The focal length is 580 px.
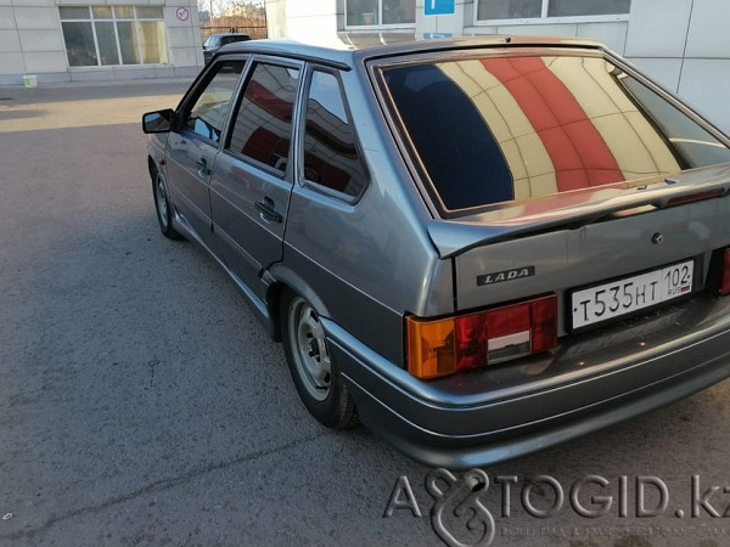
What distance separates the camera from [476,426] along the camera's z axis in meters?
1.92

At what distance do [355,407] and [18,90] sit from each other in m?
21.8

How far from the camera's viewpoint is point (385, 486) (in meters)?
2.48

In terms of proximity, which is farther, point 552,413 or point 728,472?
point 728,472

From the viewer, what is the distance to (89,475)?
2.52 metres

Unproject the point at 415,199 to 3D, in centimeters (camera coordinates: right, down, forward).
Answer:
(17, -25, 196)

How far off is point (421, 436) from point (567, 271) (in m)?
0.75

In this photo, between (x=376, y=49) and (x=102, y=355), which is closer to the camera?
(x=376, y=49)

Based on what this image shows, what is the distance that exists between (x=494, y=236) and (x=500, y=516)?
1206 mm

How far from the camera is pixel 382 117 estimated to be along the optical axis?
7.17 ft

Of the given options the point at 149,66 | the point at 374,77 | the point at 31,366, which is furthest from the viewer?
the point at 149,66

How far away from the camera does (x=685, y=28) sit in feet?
22.0

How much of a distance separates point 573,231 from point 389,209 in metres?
0.62

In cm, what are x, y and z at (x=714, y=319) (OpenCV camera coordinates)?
(136, 18, 229)

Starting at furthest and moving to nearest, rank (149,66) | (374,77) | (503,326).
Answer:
1. (149,66)
2. (374,77)
3. (503,326)

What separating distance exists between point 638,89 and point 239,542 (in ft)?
8.89

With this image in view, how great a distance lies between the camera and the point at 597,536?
2.22 meters

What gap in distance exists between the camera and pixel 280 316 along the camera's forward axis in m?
3.00

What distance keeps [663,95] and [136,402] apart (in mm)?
3090

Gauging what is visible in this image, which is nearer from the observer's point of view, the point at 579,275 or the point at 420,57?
the point at 579,275

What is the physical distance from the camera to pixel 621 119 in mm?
2605

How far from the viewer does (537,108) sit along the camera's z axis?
96.0 inches

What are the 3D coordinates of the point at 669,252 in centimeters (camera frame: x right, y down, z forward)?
(114, -8, 218)
